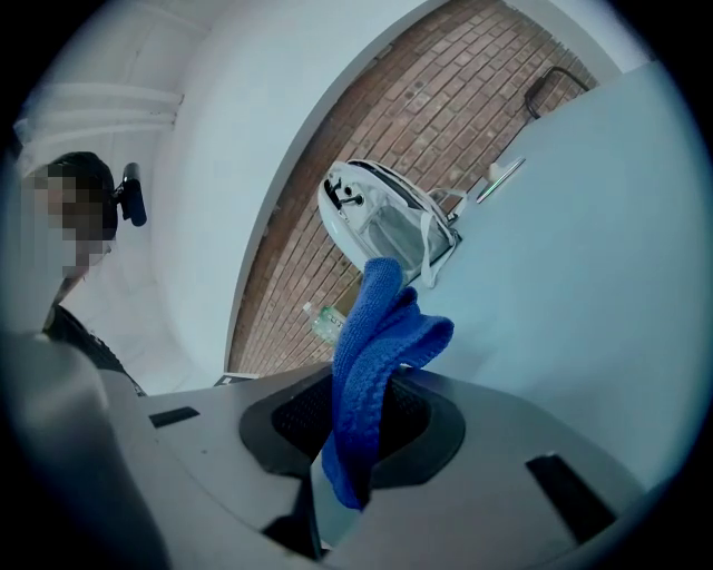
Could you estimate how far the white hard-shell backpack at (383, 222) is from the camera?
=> Approximately 0.380 m.
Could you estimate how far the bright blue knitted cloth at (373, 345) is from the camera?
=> Approximately 0.089 m.
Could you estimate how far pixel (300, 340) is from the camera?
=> Approximately 1.170 m.
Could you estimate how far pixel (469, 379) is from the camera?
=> Approximately 0.132 m.
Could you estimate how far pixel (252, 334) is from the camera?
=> Approximately 1.340 m.
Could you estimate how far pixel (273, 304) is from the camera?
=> Approximately 1.099 m.
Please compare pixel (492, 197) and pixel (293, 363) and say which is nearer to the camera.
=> It's pixel (492, 197).
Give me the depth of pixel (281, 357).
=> I'd estimate 1.357 m.
